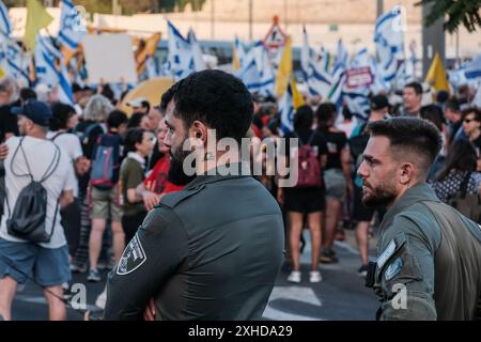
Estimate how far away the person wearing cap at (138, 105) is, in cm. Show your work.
Endpoints: (126, 104), (150, 106)
True span ≈ 30.4 cm
Span in the image = √((150 - 126)² + (106 - 104)²) = 24 px
Focal length ≈ 980 px
Distance from the camera = focal length · true span / span in the image = 980 · 30.4 / 24 = 1241.3 cm
